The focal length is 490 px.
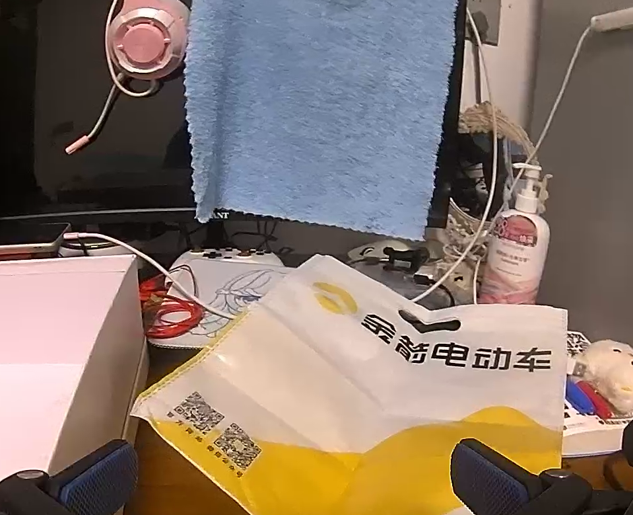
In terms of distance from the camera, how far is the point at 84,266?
15.49 inches

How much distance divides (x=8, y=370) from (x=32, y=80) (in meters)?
0.34

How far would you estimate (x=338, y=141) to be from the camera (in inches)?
22.98

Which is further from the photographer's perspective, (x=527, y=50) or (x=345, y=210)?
(x=527, y=50)

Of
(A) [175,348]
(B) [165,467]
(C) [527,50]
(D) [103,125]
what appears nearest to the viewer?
(B) [165,467]

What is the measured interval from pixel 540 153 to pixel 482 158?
0.09 m

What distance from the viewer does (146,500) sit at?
29.1cm

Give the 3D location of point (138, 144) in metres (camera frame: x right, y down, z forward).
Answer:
(-0.208, -0.139, 0.550)

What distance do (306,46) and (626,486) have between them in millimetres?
545

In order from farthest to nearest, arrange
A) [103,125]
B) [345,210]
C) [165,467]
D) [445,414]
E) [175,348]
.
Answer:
[345,210] → [103,125] → [175,348] → [445,414] → [165,467]

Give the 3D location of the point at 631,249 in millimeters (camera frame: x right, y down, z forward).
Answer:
(345, -21, 463)

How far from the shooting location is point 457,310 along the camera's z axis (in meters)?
0.51

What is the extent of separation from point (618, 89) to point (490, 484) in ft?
1.76

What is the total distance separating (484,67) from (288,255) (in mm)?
430

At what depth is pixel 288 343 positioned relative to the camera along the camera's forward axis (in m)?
0.40

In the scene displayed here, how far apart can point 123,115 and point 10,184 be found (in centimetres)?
17.3

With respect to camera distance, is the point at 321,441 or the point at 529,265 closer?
the point at 321,441

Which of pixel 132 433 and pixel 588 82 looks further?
pixel 588 82

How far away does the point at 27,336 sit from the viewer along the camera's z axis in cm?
40.7

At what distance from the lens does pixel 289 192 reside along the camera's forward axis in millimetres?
598

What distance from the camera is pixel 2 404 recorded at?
0.36 metres

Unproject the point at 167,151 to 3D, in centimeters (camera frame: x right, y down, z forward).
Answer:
(-17.3, -12.8, 55.8)

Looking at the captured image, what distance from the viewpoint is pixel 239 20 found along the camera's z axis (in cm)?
50.5
